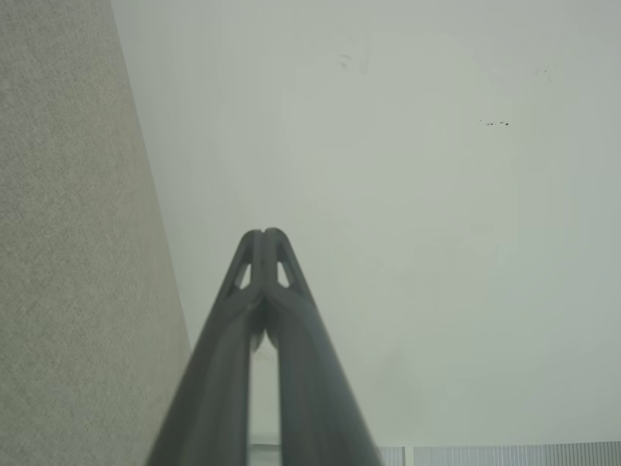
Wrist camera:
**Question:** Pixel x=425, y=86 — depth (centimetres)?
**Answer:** 53.0

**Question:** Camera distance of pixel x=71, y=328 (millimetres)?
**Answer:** 224

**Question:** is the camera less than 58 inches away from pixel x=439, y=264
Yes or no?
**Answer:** yes

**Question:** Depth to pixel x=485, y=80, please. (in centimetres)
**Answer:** 52.7

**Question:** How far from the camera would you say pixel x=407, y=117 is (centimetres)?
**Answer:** 55.2

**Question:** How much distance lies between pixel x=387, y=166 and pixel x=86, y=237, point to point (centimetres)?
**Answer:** 46.5

